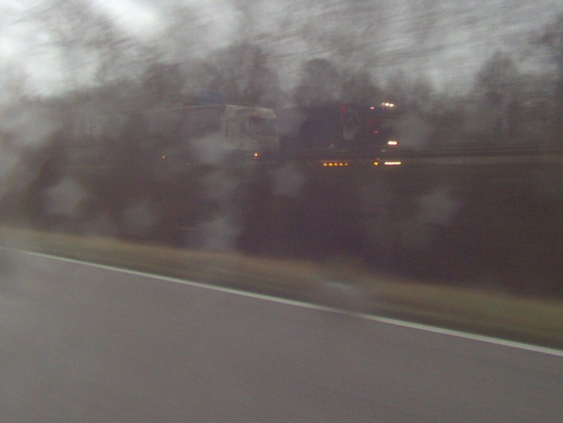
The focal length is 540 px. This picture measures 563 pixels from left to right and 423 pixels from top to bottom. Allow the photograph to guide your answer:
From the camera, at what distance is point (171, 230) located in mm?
13643

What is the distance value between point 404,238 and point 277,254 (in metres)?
4.37

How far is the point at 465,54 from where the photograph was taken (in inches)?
468

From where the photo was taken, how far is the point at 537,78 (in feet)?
32.5

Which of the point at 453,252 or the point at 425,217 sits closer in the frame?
the point at 453,252

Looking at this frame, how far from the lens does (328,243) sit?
37.5ft

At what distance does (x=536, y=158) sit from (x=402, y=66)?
348 cm

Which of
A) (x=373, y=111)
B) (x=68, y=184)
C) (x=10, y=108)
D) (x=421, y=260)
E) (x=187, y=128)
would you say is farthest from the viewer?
(x=10, y=108)

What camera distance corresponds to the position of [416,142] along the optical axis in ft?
39.2

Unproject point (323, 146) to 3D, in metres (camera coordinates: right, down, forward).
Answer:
(0.92, -1.41, 12.14)

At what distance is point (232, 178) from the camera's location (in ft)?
41.7

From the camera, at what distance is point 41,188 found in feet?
60.9

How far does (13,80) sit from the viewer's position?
32.9 metres

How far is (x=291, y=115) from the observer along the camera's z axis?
12524 mm

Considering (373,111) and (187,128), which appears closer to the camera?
(373,111)

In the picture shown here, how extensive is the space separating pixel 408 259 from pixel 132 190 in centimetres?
836

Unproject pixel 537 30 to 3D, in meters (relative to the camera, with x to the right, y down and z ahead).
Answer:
(4.24, -2.93, 9.06)

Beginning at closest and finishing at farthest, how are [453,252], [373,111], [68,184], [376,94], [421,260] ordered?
[453,252], [421,260], [376,94], [373,111], [68,184]

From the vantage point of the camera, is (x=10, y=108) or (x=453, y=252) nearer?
(x=453, y=252)

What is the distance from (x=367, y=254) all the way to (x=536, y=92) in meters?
4.16

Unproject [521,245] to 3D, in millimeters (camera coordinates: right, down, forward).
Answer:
(3902, 517, 9176)

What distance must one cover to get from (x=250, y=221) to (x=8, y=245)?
18.2ft

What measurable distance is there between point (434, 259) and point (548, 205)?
2051 millimetres
